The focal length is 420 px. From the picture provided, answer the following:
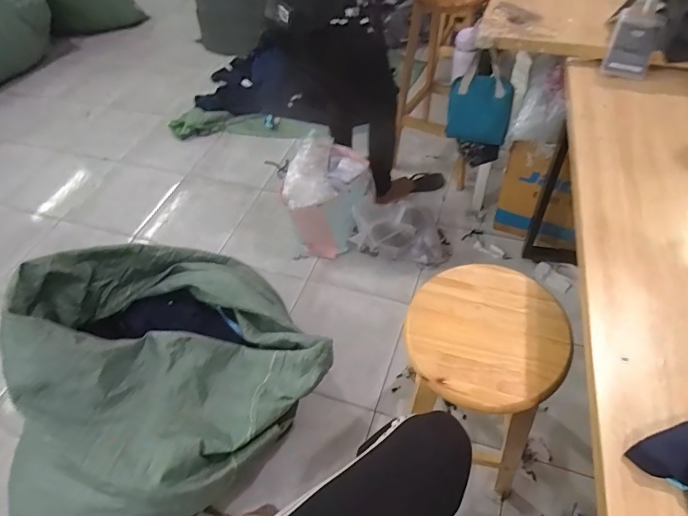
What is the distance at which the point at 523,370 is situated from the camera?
2.202ft

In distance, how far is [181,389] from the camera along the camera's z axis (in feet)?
3.40

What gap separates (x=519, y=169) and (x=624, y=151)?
664 mm

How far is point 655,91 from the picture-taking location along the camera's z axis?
2.822ft

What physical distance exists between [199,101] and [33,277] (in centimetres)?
153.9

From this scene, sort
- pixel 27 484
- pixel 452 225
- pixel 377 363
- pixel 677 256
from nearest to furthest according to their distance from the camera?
1. pixel 677 256
2. pixel 27 484
3. pixel 377 363
4. pixel 452 225

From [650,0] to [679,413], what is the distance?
2.877 ft

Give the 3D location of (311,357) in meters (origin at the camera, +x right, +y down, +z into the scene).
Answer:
(-0.078, 0.244, 1.018)

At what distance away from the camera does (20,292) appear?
1.00 meters

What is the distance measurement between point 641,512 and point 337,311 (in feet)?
3.91

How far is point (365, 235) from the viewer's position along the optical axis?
1.52m

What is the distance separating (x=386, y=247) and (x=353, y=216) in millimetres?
167

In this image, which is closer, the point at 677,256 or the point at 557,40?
the point at 677,256

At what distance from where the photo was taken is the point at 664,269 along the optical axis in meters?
0.59

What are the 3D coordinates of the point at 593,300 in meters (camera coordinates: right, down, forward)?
(0.359, 0.060, 0.574)

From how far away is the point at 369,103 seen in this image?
157.8 centimetres

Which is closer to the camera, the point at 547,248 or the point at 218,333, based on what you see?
the point at 218,333

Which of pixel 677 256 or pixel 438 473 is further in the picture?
pixel 677 256

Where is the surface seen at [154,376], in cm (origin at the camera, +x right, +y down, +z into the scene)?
(-45.3, 28.7, 102.9)

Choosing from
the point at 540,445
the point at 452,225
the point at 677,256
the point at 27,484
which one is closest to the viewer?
the point at 677,256

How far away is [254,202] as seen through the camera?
1899 mm

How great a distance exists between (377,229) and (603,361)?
1048mm

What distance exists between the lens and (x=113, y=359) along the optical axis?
0.99 m
